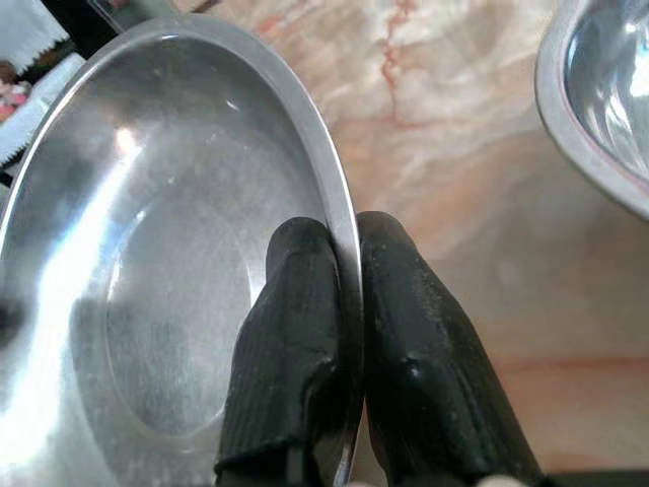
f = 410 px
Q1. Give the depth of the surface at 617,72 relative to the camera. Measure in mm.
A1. ~107 mm

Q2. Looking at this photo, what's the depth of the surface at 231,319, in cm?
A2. ~12.9 cm

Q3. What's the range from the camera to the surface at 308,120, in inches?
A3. ~3.5 in

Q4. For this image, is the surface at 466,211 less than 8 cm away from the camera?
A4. no

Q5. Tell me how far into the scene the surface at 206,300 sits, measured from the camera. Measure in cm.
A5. ~13.8 cm

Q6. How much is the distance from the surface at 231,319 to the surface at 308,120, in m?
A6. ~0.071 m

